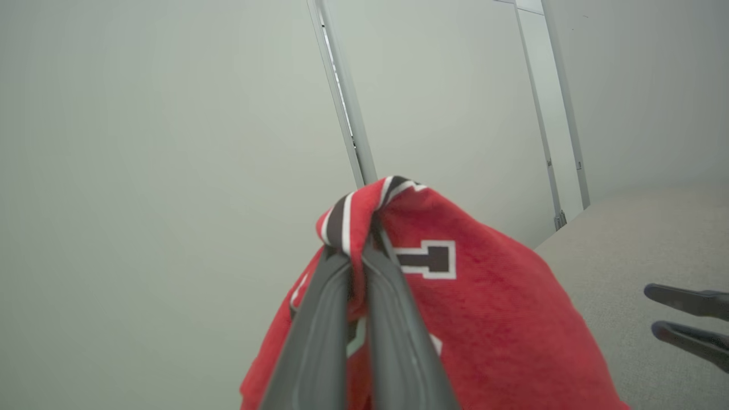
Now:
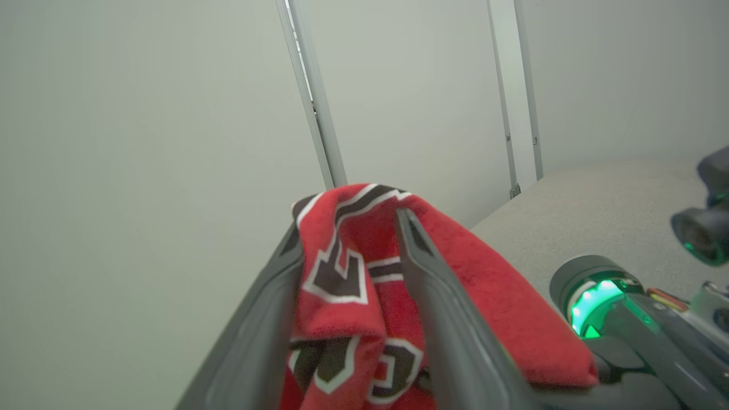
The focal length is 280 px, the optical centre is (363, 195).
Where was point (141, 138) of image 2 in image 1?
[197, 176]
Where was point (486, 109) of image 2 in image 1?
[523, 134]
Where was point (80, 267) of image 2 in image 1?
[137, 299]
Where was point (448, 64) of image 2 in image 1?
[483, 92]
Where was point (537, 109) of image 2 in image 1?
[580, 133]
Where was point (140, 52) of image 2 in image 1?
[199, 97]
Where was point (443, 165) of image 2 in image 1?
[482, 193]
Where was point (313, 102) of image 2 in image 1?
[353, 137]
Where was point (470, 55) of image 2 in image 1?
[505, 82]
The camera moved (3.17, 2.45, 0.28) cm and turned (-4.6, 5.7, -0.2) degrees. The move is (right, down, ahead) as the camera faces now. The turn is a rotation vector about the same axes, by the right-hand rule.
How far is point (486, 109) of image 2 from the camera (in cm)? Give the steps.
Match in image 1: (523, 134)
Lens distortion: small
Without the rotation = (523, 134) rotated by (4.6, -5.7, 0.2) degrees = (491, 114)
Disparity in x = 491 - 486 = 5 px, too small to triangulate
Estimated depth ≈ 129.9 cm
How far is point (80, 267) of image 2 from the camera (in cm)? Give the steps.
Match in image 1: (137, 299)
Lens distortion: too large to triangulate
Estimated depth ≈ 46.8 cm
